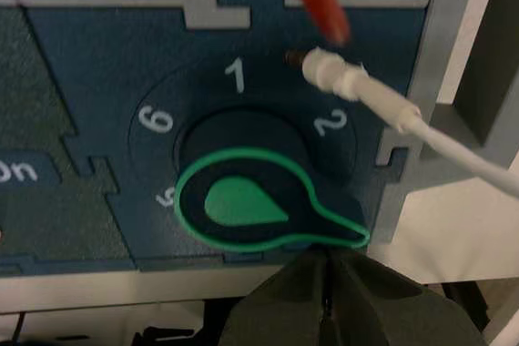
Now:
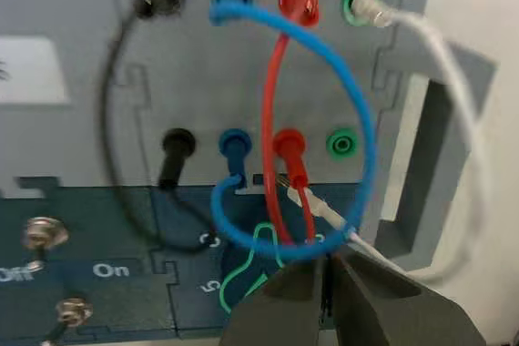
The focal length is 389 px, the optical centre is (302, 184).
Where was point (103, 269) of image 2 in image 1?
out of view
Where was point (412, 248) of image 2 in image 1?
[487, 138]
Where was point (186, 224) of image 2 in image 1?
[108, 88]
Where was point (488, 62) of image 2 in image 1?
out of view
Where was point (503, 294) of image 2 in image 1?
out of view
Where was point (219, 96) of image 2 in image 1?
out of view
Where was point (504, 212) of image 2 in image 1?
out of view
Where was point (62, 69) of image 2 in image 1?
out of view
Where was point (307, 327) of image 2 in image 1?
on the gripper
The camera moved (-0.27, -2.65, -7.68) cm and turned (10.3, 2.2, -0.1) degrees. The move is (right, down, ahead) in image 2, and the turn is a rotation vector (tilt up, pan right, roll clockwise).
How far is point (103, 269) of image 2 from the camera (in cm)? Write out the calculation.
In image 1: out of view, so can't triangulate
Estimated depth ≈ 19.4 cm
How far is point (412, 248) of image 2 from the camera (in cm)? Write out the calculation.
In image 1: (487, 138)
Lens distortion: small
With the camera's turn undone = (487, 138) rotated by (-10.3, -2.2, 0.1) degrees = (468, 209)
Shift in x = 468 - 412 = 56 px
Pixels from centre = 468 - 302 = 166 px
Depth = (focal length × move right - pixels from centre × move ahead) / shift = (389 × (-0.27) - 166 × (-7.68)) / 56 = (-105.03 - (-1274.88)) / 56 = 1169.85 / 56 = 20.9 cm
